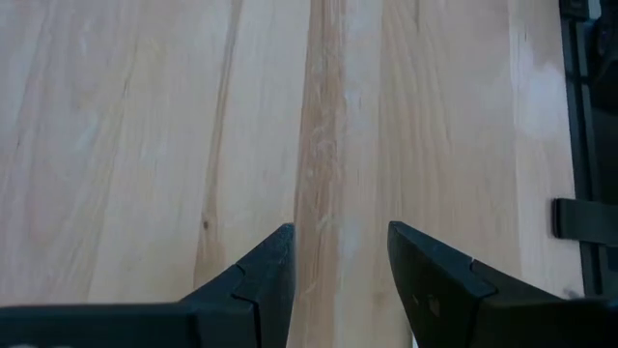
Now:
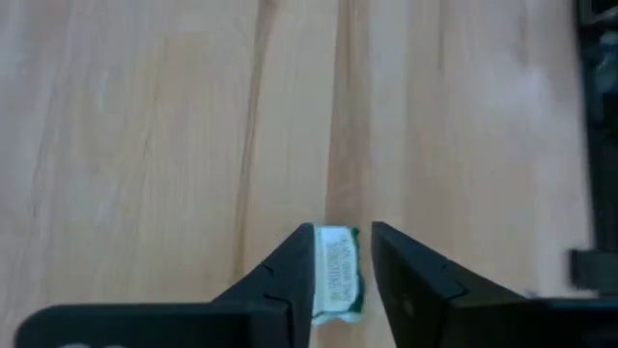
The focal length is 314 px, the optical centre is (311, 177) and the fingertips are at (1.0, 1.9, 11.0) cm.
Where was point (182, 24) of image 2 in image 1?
out of view
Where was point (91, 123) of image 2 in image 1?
[74, 65]
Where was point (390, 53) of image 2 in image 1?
[365, 5]
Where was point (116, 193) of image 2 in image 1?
[95, 130]
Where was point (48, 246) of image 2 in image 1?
[30, 174]
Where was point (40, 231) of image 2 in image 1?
[22, 159]
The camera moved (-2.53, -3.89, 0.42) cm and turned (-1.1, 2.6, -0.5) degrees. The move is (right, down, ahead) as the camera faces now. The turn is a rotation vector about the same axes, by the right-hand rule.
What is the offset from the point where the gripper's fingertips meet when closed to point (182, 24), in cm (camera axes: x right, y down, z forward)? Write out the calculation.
Match in image 1: out of view, so can't triangulate
Depth ~ 17.9 cm
Right of the camera = (x - centre x) * depth / focal length = (182 - 311) * 17.9 / 314 = -7.4 cm
Down from the camera = (y - centre y) * depth / focal length = (24 - 177) * 17.9 / 314 = -8.7 cm
Offset = (right, down, depth) - fingertips = (-7.4, -8.7, 17.9) - (1.0, 1.9, 11.0) = (-8.4, -10.6, 6.9) cm
If I closed now, would that point be between the fingertips? no
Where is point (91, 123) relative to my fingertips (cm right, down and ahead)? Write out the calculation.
Match in image 1: (74, 65)
Lens distortion: small
Without the rotation = (74, 65) rotated by (1.1, -2.6, 0.5) degrees = (50, 52)
Shift in y = 52 - 123 = -71 px
Pixels from centre = 52 - 177 = -125 px
Depth = (focal length * move down - pixels from centre * move ahead) / shift = (314 * (-3.89) - (-125) * 0.42) / (-71) = (-1221.46 - (-52.5)) / (-71) = -1168.96 / (-71) = 16.5 cm
Right of the camera ~ -11.7 cm
Down from the camera ~ -2.9 cm
Offset = (right, down, depth) - fingertips = (-11.7, -2.9, 16.5) - (1.0, 1.9, 11.0) = (-12.7, -4.8, 5.5) cm
If I closed now, would that point be between the fingertips? no
